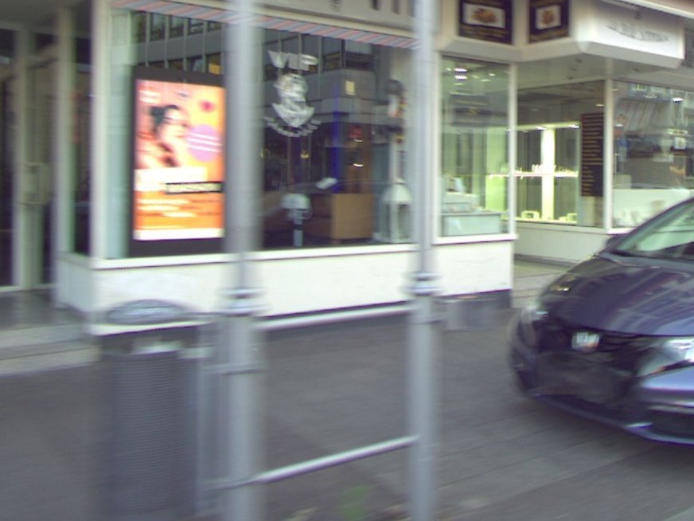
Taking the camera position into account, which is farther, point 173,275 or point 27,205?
point 27,205

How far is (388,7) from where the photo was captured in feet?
23.8

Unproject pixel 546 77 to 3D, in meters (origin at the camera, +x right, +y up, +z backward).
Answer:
(2.65, 2.33, -10.10)

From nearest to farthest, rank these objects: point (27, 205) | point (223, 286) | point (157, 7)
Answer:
point (157, 7) < point (223, 286) < point (27, 205)

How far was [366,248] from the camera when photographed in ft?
24.7

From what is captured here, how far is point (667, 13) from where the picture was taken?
8100 millimetres

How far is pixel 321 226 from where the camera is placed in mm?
8451

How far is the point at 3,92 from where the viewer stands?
1293 centimetres

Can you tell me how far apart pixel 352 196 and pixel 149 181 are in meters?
2.49

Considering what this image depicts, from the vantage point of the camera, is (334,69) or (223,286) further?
(334,69)

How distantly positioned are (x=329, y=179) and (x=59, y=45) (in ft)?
23.8

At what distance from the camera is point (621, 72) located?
930cm

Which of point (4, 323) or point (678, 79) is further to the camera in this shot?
point (678, 79)

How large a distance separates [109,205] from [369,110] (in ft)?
10.1

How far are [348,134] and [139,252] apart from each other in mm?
3024

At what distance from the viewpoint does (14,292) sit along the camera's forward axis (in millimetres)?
8014

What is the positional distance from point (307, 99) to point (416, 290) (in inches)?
127

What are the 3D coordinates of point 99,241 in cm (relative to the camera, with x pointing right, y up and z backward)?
(-179, 15, -611)

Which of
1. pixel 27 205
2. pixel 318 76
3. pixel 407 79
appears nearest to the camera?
pixel 407 79

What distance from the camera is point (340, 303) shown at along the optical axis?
744 cm

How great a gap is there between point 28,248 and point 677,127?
10152 millimetres

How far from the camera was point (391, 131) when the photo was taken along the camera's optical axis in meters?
8.12

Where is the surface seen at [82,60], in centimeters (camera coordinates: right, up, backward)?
(-435, 321, -1356)
